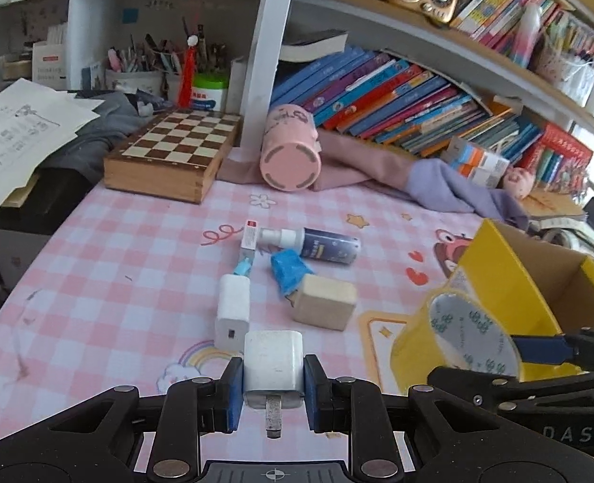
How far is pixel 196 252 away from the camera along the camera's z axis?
38.8cm

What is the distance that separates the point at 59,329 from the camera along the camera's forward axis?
26.1 centimetres

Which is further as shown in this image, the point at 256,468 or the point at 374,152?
the point at 374,152

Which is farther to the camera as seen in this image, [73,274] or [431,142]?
[431,142]

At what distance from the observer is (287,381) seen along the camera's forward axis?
12.6 cm

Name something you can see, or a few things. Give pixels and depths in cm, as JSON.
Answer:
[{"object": "blue wrapper", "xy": [287, 272], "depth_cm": 37.3}, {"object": "small white box", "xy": [249, 235], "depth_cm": 38.5}, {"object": "pink checked tablecloth", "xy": [123, 284], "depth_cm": 32.5}, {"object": "beige block", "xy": [324, 303], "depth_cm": 32.4}, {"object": "larger white charger", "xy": [234, 310], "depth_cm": 28.0}, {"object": "dark spray bottle", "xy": [318, 244], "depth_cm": 40.8}]

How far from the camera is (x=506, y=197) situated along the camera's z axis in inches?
27.41

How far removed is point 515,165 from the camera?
0.761 metres

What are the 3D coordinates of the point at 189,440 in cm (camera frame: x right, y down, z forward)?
(-2.3, 4.2, 6.5)

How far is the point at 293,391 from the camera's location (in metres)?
0.124

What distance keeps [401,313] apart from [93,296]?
328 mm

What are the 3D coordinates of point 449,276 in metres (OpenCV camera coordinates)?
(0.218, 0.046, 0.472)

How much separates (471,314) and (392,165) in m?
0.426

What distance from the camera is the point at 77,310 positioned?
28.3 centimetres

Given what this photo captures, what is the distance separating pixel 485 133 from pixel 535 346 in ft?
2.182

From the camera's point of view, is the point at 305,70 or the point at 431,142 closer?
the point at 305,70

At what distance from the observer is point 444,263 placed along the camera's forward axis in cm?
49.9

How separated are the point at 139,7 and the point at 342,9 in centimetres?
51.6
